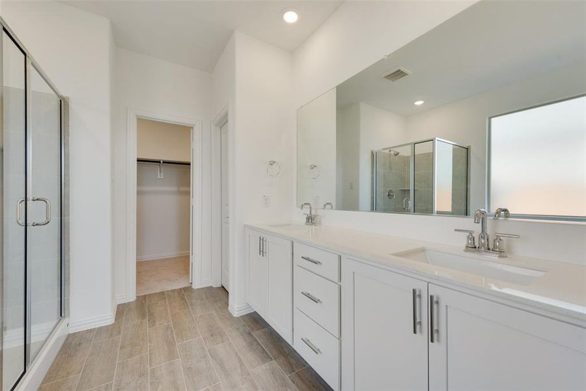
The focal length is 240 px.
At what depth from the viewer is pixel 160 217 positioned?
423 cm

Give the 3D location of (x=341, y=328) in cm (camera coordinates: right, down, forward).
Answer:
(26, 72, 127)

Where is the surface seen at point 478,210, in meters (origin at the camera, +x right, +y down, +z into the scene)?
(0.92, 0.07, 1.17)

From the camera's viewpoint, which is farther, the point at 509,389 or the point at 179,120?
the point at 179,120

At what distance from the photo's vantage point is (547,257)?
101 cm

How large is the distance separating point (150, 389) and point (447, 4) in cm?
286

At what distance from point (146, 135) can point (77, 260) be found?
2.56m

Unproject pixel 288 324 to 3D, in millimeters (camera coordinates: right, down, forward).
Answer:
(-36, 942, 1716)

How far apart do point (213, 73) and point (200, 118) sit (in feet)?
2.01

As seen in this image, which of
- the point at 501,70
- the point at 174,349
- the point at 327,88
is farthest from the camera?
the point at 327,88

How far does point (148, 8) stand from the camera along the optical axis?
2113mm

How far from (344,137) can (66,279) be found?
8.79 ft

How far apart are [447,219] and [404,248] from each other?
337 mm

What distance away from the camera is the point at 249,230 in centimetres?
227

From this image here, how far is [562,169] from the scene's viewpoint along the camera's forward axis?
98 centimetres

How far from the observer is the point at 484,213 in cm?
114

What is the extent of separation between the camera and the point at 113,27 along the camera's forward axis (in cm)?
233

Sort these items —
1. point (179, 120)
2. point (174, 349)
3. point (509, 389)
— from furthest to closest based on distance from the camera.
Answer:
point (179, 120) → point (174, 349) → point (509, 389)

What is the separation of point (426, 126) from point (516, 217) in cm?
68

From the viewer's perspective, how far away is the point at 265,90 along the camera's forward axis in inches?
98.6

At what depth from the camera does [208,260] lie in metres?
3.03

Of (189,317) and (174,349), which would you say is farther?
(189,317)
